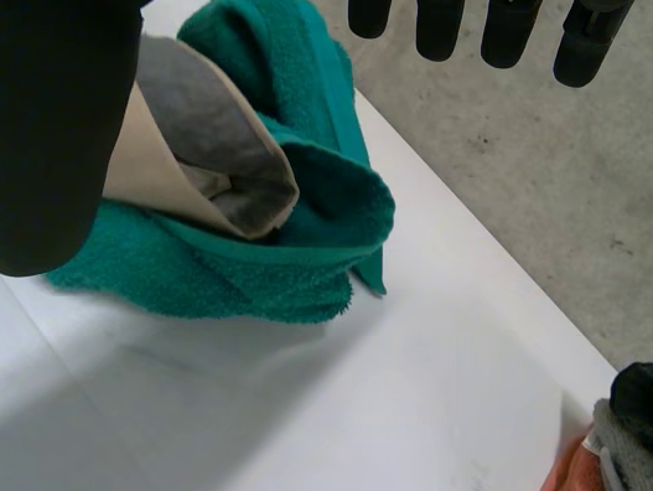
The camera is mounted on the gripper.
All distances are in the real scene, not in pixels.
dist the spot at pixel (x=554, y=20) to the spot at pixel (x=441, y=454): 498 millimeters
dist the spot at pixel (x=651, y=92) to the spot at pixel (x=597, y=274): 221 millimeters
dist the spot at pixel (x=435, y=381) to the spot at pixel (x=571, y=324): 361 millimeters
